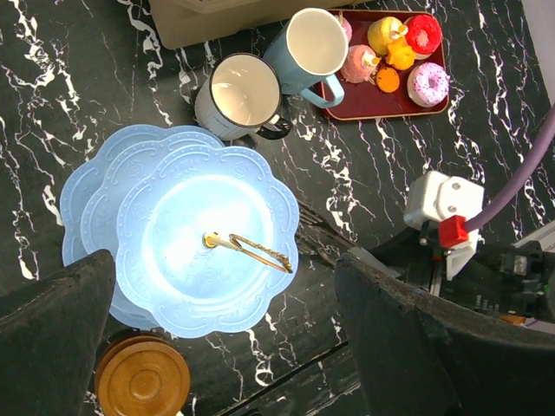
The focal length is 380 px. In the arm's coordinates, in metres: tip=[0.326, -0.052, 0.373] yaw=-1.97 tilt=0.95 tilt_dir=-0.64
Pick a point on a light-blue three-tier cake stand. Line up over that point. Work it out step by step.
Light-blue three-tier cake stand: pixel (205, 235)
Going straight down, the gripper lands at: (164, 240)
Gap right in the picture ≈ 0.034 m
Gap up in the picture ≈ 0.004 m
Picture right, in the arm's axes = (cos(yaw), sin(yaw)) = (cos(-1.97), sin(-1.97)) = (-0.389, -0.921)
Picture up, in the arm's axes = (-sin(yaw), cos(yaw)) = (0.921, -0.389)
Move = gap right × picture right + gap up × picture up = 0.034 × (-0.389, -0.921) + 0.004 × (0.921, -0.389) = (-0.010, -0.033) m
New position = tip + move = (0.326, -0.052) + (-0.010, -0.033) = (0.316, -0.085) m
Length of the move = √((-0.010)² + (-0.033)²) = 0.034 m
Lined up to begin with (within 0.02 m)? 0.034 ≥ 0.02, so no
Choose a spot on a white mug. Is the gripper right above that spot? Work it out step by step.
White mug: pixel (243, 91)
Going straight down, the gripper lands at: (164, 240)
Gap right in the picture ≈ 0.106 m
Gap up in the picture ≈ 0.165 m
Picture right, in the arm's axes = (cos(yaw), sin(yaw)) = (cos(-1.97), sin(-1.97)) = (-0.389, -0.921)
Picture up, in the arm's axes = (-sin(yaw), cos(yaw)) = (0.921, -0.389)
Move = gap right × picture right + gap up × picture up = 0.106 × (-0.389, -0.921) + 0.165 × (0.921, -0.389) = (0.111, -0.162) m
New position = tip + move = (0.326, -0.052) + (0.111, -0.162) = (0.437, -0.214) m
Length of the move = √(0.111² + (-0.162)²) = 0.196 m
Lined up (within 0.02 m)? 0.196 ≥ 0.02, so no
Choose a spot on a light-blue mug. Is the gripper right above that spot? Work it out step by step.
Light-blue mug: pixel (310, 48)
Going straight down, the gripper lands at: (164, 240)
Gap right in the picture ≈ 0.187 m
Gap up in the picture ≈ 0.223 m
Picture right, in the arm's axes = (cos(yaw), sin(yaw)) = (cos(-1.97), sin(-1.97)) = (-0.389, -0.921)
Picture up, in the arm's axes = (-sin(yaw), cos(yaw)) = (0.921, -0.389)
Move = gap right × picture right + gap up × picture up = 0.187 × (-0.389, -0.921) + 0.223 × (0.921, -0.389) = (0.133, -0.259) m
New position = tip + move = (0.326, -0.052) + (0.133, -0.259) = (0.459, -0.311) m
Length of the move = √(0.133² + (-0.259)²) = 0.291 m
Lined up (within 0.02 m)? 0.291 ≥ 0.02, so no
